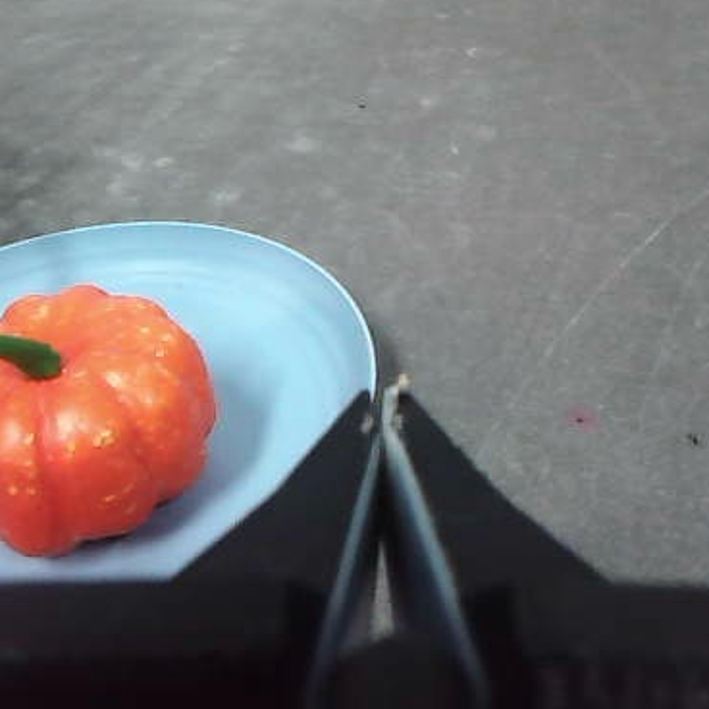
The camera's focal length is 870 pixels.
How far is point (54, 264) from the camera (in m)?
0.36
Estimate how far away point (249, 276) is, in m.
0.35
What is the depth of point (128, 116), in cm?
51.5
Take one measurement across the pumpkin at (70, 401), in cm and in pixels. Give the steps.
Physical size ≈ 7.9 cm
Opposite edges: (34, 295), (116, 536)
Size in the image = √((116 - 34)² + (536 - 295)²) = 255 px
